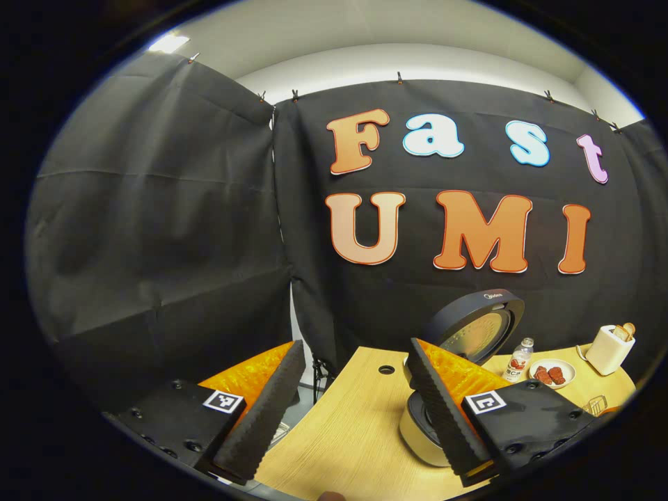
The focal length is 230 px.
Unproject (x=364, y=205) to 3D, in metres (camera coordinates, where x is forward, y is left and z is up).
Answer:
(0.831, -0.114, 0.196)

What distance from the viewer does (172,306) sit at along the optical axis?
471 mm

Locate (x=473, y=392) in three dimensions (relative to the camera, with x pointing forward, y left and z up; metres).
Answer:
(0.066, -0.061, -0.074)

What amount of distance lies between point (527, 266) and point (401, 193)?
56.9cm

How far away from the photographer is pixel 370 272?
34.46 inches

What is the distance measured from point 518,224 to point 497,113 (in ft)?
1.761

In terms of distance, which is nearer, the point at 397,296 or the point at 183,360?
the point at 183,360

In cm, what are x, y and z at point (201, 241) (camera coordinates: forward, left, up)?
(59.9, 41.1, 3.4)

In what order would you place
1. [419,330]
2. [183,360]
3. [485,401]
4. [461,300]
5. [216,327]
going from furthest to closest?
[419,330]
[216,327]
[183,360]
[461,300]
[485,401]

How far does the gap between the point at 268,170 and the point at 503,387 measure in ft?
3.573

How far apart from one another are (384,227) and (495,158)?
0.536 metres

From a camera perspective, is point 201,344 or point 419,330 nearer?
point 201,344

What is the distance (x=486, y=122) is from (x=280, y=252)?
3.549ft

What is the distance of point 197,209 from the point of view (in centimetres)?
59.2

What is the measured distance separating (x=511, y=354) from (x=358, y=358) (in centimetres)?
65.2

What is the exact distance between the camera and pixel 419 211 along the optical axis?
2.400 feet

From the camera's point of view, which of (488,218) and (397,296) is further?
(397,296)

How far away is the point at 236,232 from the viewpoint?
74.9 centimetres

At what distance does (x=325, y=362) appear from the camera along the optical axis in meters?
1.091

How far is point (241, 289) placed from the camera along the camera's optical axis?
0.712 meters

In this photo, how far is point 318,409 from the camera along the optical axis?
0.453m

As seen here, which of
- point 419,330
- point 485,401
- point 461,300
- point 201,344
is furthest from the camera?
point 419,330

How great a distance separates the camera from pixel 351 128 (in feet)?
2.653
